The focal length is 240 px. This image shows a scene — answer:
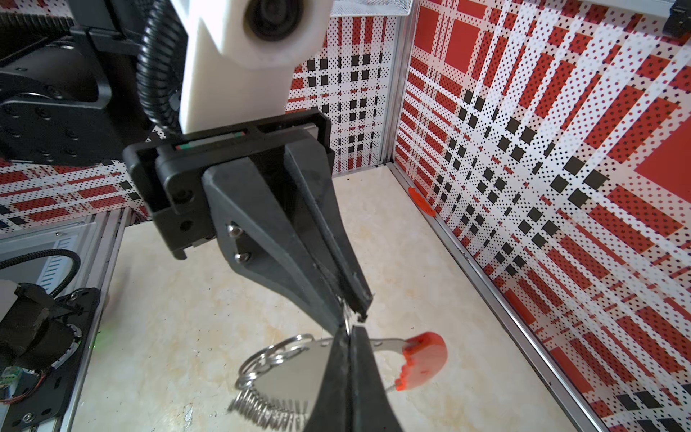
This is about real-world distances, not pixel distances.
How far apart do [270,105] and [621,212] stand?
17.36 inches

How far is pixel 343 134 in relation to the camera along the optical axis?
2.359ft

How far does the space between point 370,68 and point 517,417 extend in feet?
2.353

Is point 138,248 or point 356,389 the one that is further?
point 138,248

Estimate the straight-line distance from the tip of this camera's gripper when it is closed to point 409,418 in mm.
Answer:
382

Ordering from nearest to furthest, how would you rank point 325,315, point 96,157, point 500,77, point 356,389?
point 356,389, point 325,315, point 96,157, point 500,77

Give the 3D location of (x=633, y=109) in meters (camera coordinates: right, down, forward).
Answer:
(0.327, -0.110, 0.279)

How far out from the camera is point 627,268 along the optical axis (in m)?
0.323

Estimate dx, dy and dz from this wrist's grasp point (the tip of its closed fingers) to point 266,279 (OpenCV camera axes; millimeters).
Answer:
(-43, -17, 33)

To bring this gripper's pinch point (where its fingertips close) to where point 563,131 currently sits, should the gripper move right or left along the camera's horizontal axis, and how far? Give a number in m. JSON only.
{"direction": "right", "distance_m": 0.310}

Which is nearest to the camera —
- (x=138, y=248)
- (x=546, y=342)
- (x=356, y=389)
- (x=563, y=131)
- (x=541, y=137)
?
(x=356, y=389)

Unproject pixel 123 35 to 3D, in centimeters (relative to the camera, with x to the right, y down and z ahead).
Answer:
(-11.6, -8.4, 12.3)

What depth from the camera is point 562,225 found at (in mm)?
388

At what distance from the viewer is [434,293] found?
50.2 centimetres

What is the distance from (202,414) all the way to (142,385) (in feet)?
0.373

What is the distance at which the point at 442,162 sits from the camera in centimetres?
61.2

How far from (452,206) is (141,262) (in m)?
0.729

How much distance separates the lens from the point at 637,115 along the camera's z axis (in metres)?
0.277

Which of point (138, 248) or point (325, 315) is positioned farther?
point (138, 248)

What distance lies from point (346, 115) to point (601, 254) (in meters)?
0.587

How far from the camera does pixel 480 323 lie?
0.464 m

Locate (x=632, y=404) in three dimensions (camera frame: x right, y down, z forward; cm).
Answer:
(42.5, 27.1, 36.2)

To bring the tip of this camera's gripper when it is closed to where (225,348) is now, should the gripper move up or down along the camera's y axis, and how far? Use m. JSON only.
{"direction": "down", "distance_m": 0.175}

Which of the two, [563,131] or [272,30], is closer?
[272,30]

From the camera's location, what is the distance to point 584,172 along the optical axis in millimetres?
341

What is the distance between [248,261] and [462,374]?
1.443 feet

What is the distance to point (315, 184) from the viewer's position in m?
0.115
